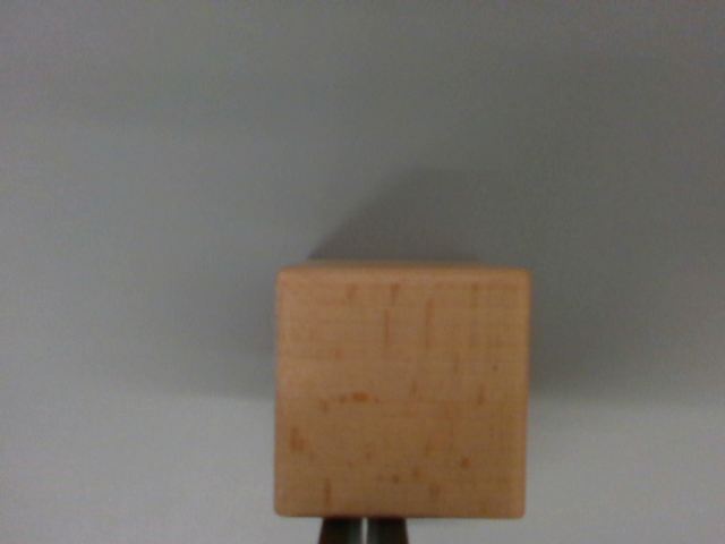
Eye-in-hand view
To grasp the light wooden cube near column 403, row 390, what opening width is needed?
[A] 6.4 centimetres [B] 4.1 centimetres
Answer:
B
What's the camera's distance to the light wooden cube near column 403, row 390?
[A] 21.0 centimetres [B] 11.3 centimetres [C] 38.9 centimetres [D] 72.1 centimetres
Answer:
B
